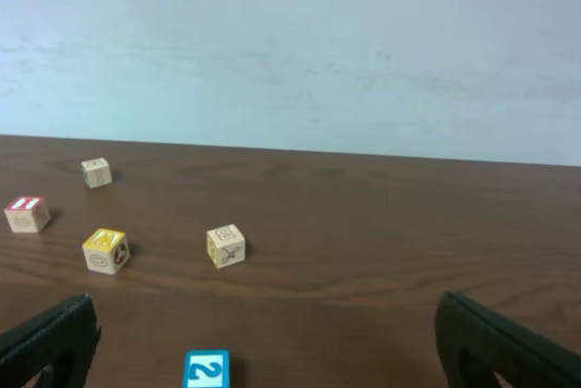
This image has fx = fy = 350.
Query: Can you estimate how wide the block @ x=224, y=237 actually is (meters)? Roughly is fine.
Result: 0.04 m wide.
